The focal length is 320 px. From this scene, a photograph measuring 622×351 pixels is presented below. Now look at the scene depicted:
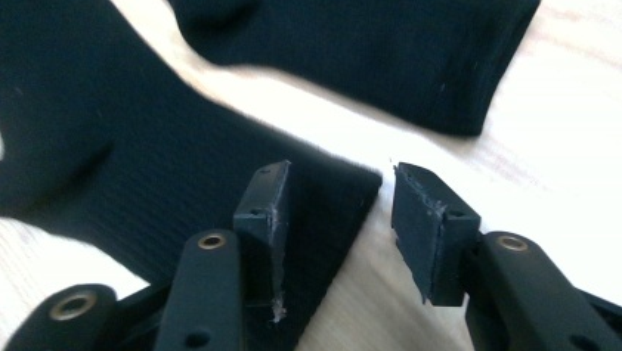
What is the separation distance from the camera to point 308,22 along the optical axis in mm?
149

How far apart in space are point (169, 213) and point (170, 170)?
2.5cm

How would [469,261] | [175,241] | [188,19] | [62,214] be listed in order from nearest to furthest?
[469,261], [175,241], [62,214], [188,19]

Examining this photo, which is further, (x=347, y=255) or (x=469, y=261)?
(x=347, y=255)

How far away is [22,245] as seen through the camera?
131 millimetres

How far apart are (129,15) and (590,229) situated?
230mm

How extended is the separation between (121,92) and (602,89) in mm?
202

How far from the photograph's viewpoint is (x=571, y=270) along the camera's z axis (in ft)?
0.335

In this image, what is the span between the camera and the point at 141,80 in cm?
15.0

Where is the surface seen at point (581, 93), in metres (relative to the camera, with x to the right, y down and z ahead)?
(0.104, -0.032, 0.123)

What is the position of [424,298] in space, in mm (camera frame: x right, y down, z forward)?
(28, 30, 78)

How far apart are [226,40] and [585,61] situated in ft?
0.507

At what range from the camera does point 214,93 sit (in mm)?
146

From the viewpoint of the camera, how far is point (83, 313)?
0.052m

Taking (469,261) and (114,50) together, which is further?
(114,50)

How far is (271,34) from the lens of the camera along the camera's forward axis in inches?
5.98

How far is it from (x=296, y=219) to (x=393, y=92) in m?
0.070

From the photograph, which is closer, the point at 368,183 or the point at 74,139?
the point at 368,183

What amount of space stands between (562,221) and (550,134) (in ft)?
0.109

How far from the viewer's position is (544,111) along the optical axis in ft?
0.402

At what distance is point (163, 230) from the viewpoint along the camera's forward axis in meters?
0.103

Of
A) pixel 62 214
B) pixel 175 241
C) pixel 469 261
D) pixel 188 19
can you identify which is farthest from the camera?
pixel 188 19

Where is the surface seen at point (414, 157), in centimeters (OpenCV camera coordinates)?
(3.9, -0.7, 12.3)
